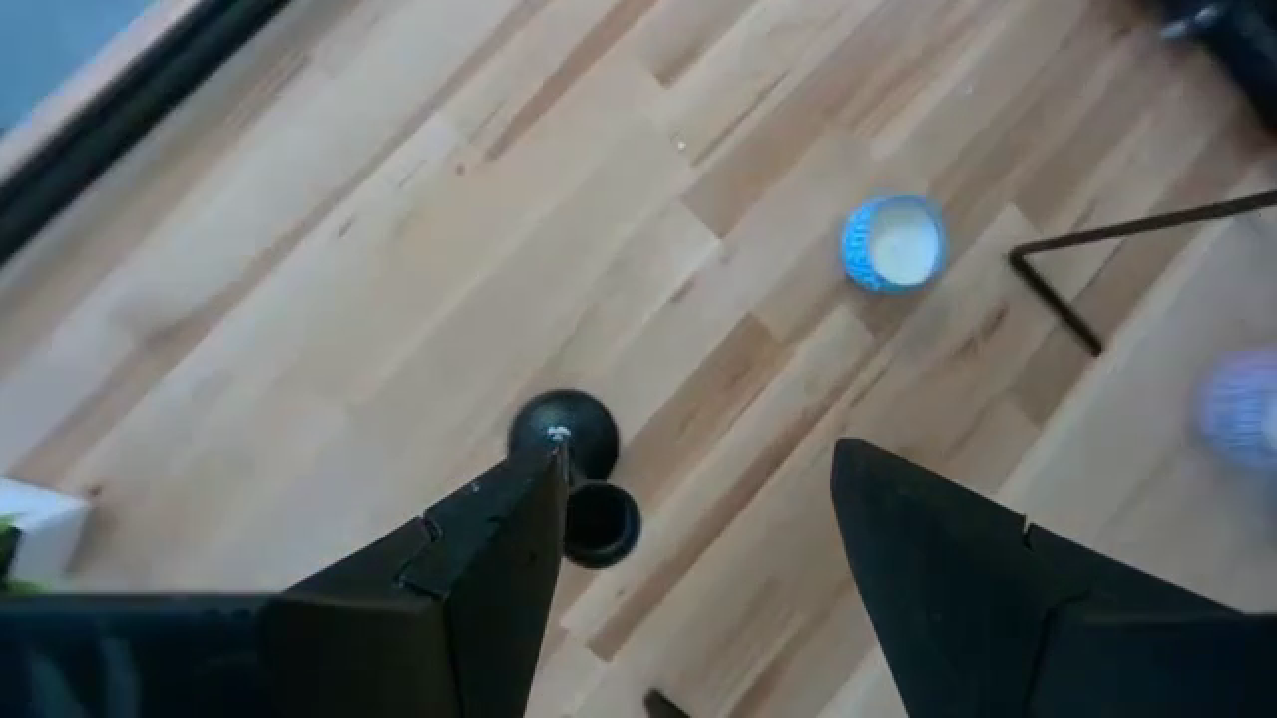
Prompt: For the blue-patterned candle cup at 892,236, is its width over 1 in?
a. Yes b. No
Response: a

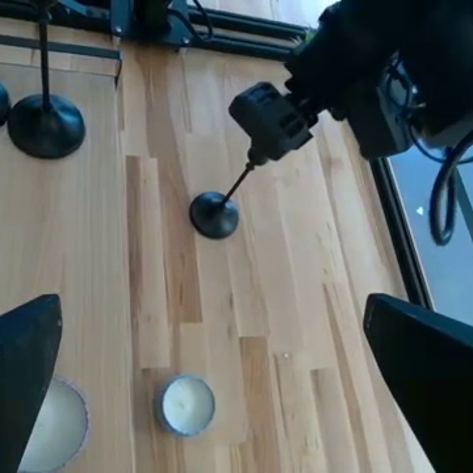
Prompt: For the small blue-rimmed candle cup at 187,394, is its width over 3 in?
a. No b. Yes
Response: a

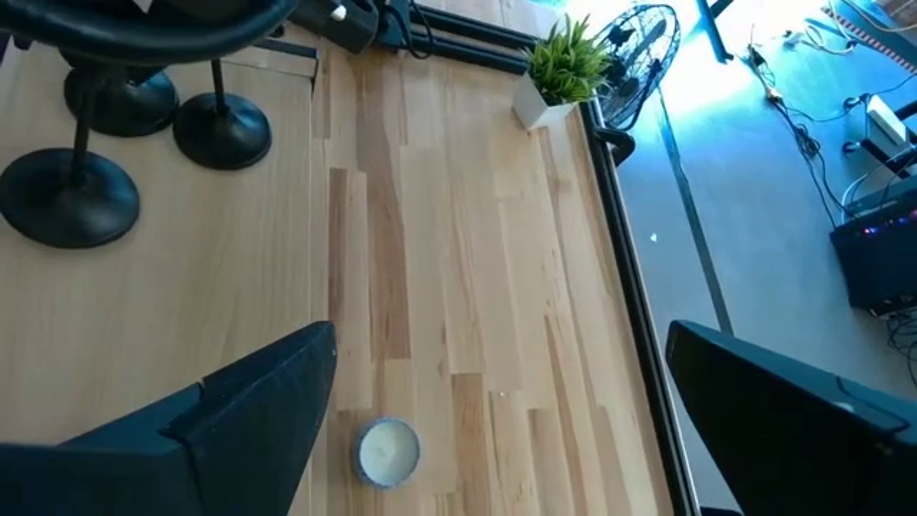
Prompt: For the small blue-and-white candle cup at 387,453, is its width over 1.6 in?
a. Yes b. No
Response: a

